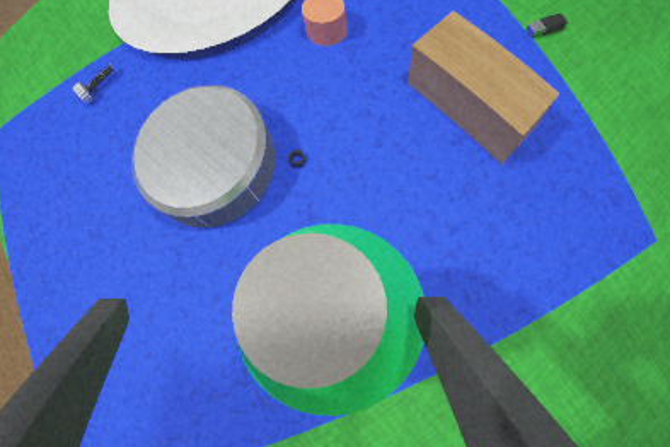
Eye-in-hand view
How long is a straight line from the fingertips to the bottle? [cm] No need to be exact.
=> 3
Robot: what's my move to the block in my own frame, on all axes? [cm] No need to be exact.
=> 11 to the right, then 6 up, then 13 forward
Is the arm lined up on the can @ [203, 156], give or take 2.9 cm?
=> no
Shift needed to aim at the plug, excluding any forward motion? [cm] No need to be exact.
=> 19 to the right, then 11 up
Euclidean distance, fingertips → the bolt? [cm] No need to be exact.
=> 28
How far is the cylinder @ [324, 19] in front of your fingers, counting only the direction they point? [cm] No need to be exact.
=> 20
